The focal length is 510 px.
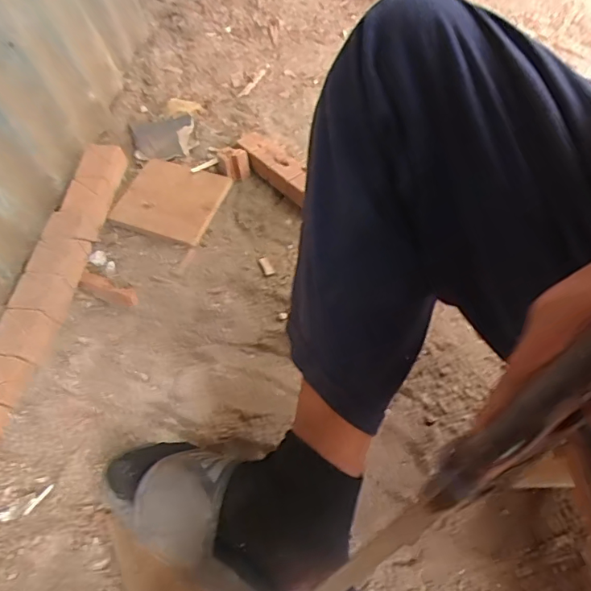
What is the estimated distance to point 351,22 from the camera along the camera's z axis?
942 mm

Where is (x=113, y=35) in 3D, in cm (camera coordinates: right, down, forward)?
(-30.4, -43.6, 85.4)

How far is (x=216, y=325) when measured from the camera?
0.633 meters

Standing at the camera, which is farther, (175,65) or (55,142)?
(175,65)

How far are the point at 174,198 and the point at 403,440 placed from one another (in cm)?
45.2

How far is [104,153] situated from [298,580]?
0.615 m

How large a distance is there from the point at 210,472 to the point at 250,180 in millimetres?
436

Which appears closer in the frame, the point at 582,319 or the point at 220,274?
the point at 582,319

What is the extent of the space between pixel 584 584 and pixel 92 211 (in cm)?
69.5

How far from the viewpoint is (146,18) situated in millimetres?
980

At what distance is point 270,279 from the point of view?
66.5cm

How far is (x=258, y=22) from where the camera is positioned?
958 millimetres

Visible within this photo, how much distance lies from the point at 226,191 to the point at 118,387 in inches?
12.32

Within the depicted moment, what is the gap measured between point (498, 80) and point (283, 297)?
0.368m

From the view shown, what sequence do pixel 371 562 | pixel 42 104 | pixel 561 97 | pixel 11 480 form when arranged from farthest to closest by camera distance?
pixel 42 104, pixel 11 480, pixel 371 562, pixel 561 97

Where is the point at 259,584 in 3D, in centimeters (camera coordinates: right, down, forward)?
(-2.9, 23.1, 40.9)

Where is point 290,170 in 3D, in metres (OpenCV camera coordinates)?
(-0.007, -0.178, 0.727)

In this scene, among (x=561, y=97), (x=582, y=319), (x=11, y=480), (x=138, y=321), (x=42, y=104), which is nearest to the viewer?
(x=582, y=319)

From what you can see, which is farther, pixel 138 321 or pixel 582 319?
pixel 138 321

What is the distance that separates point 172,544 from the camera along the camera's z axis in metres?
0.432

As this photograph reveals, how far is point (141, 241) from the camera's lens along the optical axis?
2.293ft

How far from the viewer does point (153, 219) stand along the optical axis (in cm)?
71.1

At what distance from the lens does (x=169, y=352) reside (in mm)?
619
